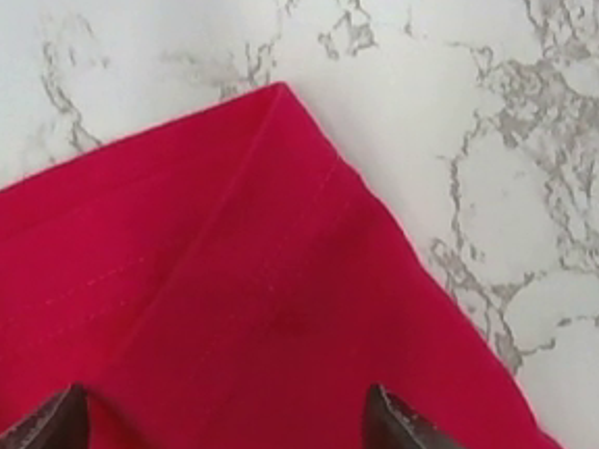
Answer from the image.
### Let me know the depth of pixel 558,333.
Depth: 17.6 cm.

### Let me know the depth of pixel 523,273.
Depth: 17.7 cm.

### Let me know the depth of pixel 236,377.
Depth: 16.0 cm.

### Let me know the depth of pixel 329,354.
Depth: 16.4 cm.

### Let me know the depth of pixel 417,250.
Depth: 17.5 cm.

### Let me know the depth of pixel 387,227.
Depth: 17.2 cm.

